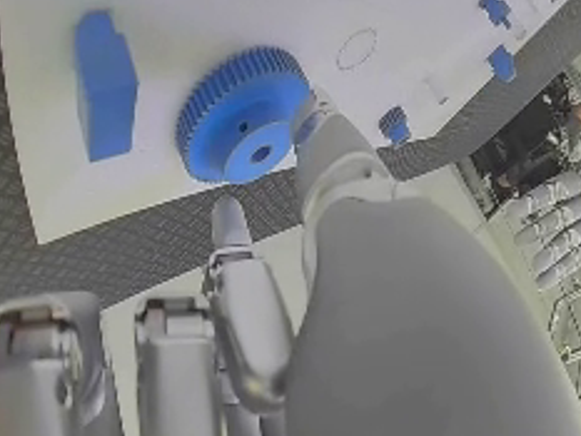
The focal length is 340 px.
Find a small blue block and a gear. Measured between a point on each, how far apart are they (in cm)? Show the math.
Small blue block: at (105, 78), depth ~ 6.4 cm
Gear: at (245, 113), depth ~ 12.2 cm
Offset in the image plane ~ 2.4 cm
Depth offset = 12.2 - 6.4 = 5.8 cm
Straight-line distance = sqrt(offset in the image plane**2 + depth offset**2) = sqrt(2.4**2 + 5.8**2) = 6.3 cm
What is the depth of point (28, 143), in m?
0.084
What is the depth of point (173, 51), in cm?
9.6
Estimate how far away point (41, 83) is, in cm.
7.3
